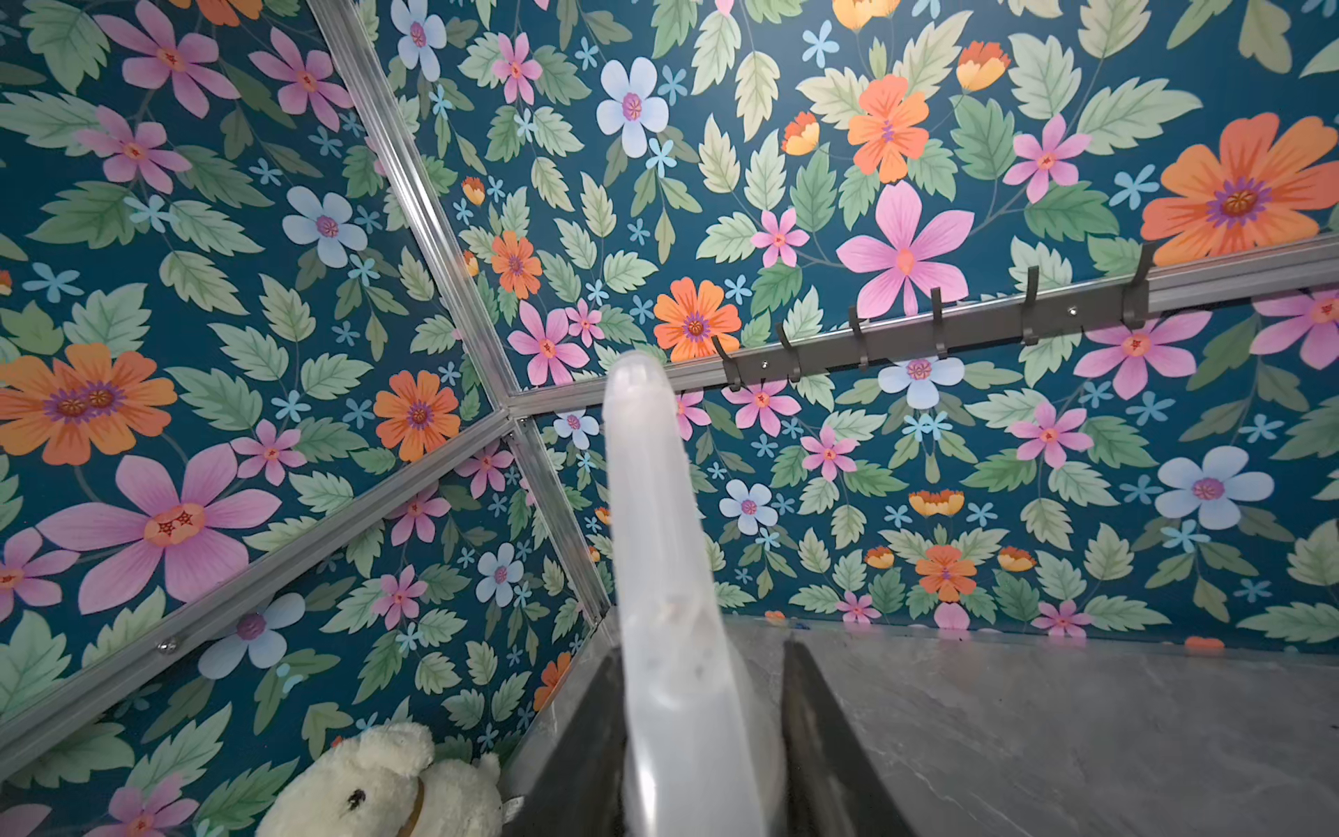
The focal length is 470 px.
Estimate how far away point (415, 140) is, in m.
0.64
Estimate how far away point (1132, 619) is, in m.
0.54
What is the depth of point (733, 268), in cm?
55.2
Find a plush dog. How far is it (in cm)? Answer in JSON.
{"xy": [374, 789], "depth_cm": 45.9}
